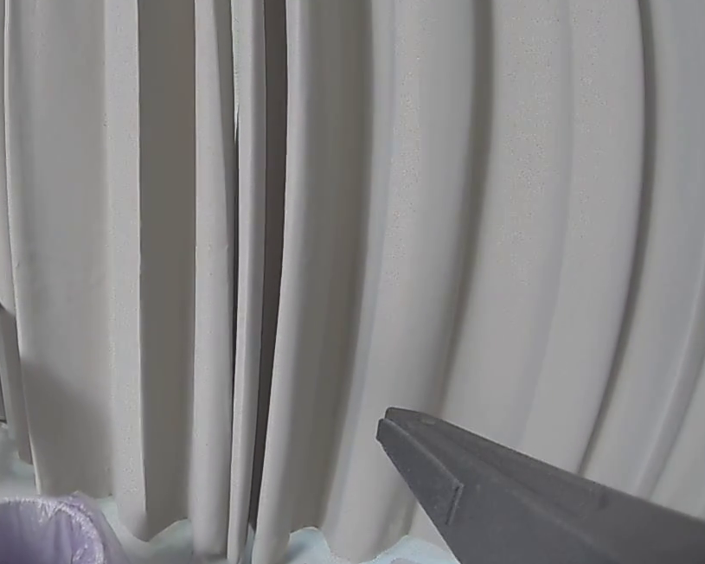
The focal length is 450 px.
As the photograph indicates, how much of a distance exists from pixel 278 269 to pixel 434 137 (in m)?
0.260

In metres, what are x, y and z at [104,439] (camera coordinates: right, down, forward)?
(-0.438, 0.317, 0.745)

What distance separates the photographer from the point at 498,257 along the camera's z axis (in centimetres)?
64.8

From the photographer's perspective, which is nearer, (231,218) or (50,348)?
(231,218)

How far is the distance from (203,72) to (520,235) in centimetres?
46.7

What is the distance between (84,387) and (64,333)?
0.117m

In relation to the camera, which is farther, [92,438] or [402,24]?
[92,438]

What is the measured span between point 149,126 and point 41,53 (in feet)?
0.742

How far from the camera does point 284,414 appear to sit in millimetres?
621

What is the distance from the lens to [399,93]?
55.9cm

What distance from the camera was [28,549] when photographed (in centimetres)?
46.9

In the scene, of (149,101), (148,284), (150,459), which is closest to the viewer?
(149,101)

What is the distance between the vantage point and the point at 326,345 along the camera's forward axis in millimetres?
669

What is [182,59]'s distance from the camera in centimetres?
50.4

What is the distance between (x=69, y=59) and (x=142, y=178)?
0.784 ft

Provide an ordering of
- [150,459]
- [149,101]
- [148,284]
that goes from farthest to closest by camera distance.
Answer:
[150,459] > [148,284] > [149,101]

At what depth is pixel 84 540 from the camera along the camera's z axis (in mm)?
470

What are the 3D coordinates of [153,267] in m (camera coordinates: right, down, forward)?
(-0.270, -0.015, 0.578)

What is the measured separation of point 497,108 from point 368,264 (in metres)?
0.271

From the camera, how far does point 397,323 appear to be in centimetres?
65.6

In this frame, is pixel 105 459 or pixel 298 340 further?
pixel 105 459

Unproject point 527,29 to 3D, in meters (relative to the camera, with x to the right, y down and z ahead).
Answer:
(0.249, -0.304, 0.546)

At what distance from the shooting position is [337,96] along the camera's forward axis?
1.826ft
